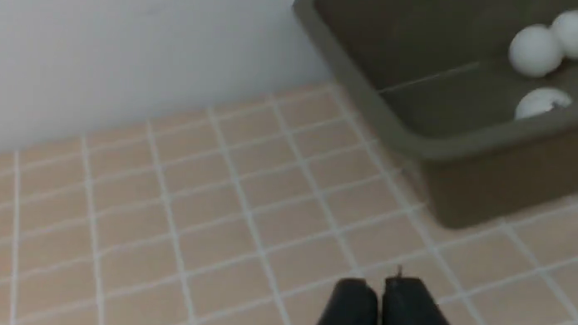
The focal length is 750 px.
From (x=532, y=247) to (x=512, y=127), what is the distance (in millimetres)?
91

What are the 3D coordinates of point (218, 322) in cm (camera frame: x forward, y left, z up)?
(41.4, 3.8, -8.7)

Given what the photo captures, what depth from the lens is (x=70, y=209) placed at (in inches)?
20.04

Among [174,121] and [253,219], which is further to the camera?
[174,121]

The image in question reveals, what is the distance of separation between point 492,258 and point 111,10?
0.323m

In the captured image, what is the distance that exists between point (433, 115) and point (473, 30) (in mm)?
80

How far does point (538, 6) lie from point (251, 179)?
0.877ft

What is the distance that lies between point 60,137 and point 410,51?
280 mm

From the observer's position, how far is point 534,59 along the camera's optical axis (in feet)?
1.782

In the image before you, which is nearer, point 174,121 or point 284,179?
point 284,179

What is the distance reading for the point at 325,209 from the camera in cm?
47.9

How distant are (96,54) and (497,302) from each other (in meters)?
0.347

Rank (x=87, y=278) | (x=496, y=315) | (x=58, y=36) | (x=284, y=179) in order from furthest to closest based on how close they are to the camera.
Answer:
(x=58, y=36)
(x=284, y=179)
(x=87, y=278)
(x=496, y=315)

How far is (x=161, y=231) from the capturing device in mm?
480

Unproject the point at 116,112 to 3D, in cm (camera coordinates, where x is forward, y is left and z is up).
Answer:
(60.2, 13.4, 3.9)

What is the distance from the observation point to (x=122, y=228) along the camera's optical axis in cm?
48.7

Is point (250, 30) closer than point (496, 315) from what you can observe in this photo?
No

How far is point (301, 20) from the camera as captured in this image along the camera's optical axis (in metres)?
0.509

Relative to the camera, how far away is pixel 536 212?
17.79 inches

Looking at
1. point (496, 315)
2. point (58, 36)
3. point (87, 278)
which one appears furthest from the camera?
point (58, 36)

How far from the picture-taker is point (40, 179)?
541 millimetres

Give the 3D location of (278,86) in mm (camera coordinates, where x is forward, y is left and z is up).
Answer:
(613, 9, 62)

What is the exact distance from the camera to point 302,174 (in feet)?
1.683
